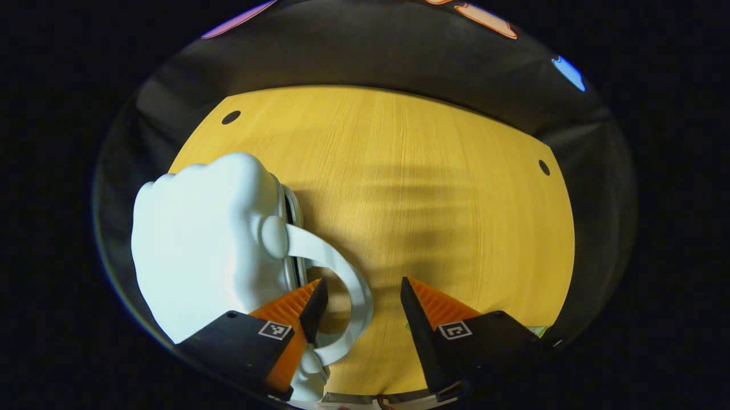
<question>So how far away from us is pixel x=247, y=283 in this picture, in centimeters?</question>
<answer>I'd estimate 9.4 centimeters.</answer>
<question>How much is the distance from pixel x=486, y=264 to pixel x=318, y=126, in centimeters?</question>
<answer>The distance is about 37.4 centimeters.</answer>
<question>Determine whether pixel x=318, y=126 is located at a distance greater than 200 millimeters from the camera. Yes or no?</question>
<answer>yes</answer>
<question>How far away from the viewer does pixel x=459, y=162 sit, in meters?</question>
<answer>I'd estimate 0.273 meters.</answer>
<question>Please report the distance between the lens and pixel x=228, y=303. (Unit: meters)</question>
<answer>I'd say 0.086 meters.</answer>
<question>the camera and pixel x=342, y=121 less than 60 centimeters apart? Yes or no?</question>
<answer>yes</answer>
